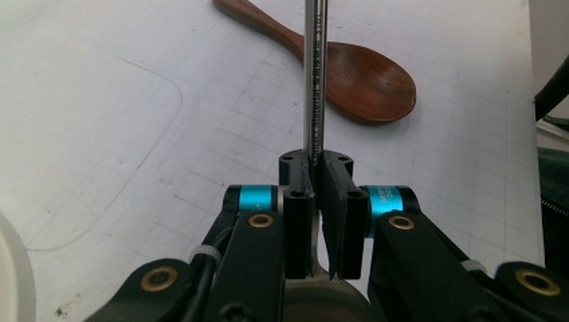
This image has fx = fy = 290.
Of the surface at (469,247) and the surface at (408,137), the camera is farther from the surface at (408,137).
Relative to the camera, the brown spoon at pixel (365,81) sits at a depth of 9.6 inches.
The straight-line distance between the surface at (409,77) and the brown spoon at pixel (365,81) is 1.4 inches.
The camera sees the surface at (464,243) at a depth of 7.7 inches.
